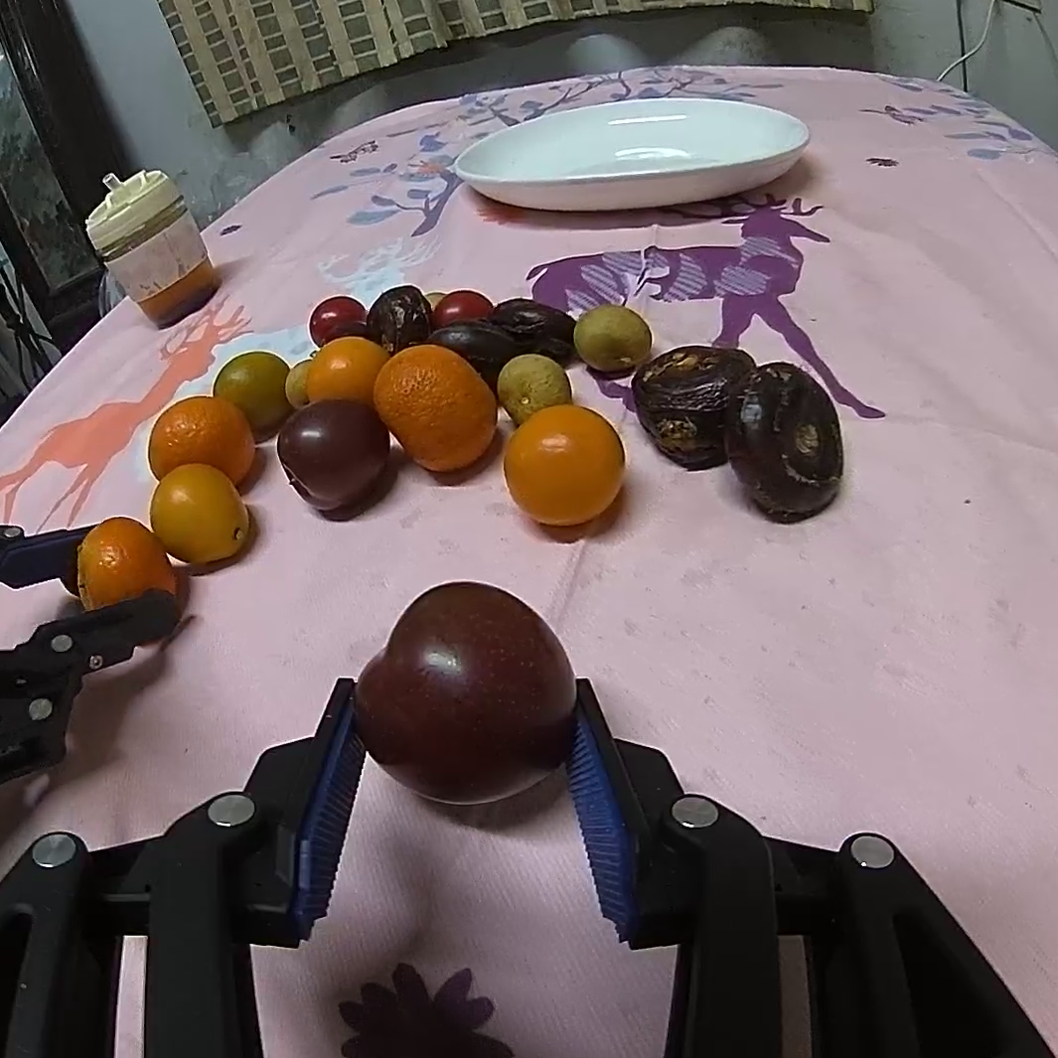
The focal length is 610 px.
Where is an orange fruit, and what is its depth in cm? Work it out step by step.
Pixel: (562, 454)
Edges: (564, 404), (564, 526)
Size in the image = 526 - 404 = 122 px
Physical size: about 3.3 cm
Distance from the camera = focal length * physical size / size in the image = 610 * 3.3 / 122 = 16.5 cm
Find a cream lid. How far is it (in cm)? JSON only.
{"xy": [138, 199], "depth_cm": 35.6}
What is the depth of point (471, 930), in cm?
10.4
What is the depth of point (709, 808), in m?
0.073
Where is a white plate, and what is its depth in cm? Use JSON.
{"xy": [640, 154], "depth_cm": 38.6}
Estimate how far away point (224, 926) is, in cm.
5.5
